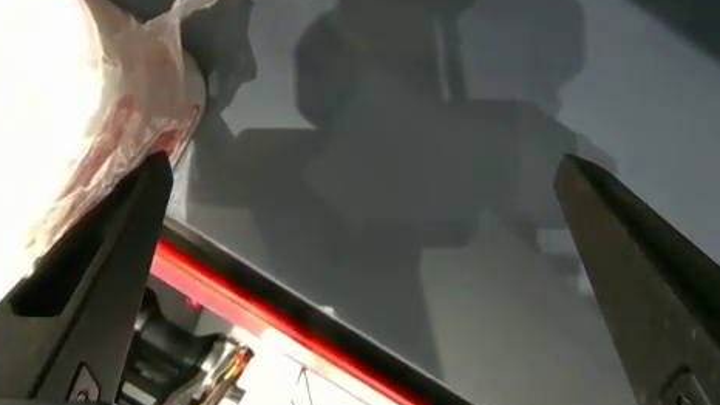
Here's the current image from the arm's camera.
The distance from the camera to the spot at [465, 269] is 7 inches.
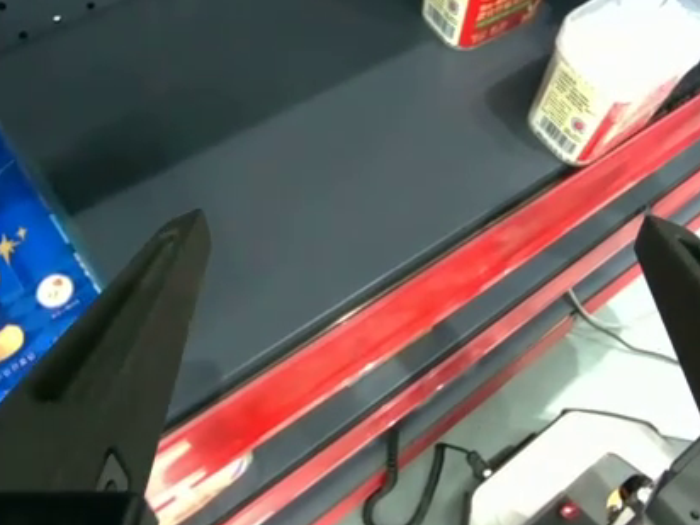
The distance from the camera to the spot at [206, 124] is 15 inches.
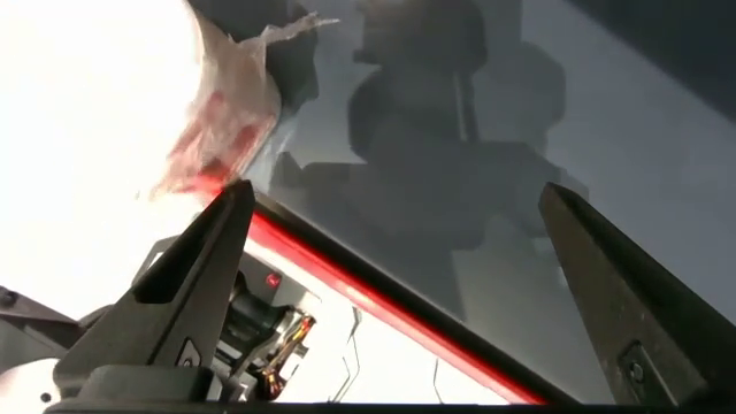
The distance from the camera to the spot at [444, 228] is 6 inches.
